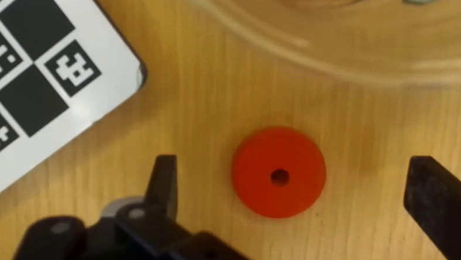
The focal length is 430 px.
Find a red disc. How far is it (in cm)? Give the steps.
Location: (279, 162)
Edges: (232, 172), (325, 172)
Size in the image = 325 - 232 = 93 px
True size ≈ 3.6 cm
Depth = focal length * true size / size in the image = 430 * 3.6 / 93 = 16.6 cm
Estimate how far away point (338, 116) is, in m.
0.17
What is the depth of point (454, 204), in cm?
12.8
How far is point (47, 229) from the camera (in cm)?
10.5
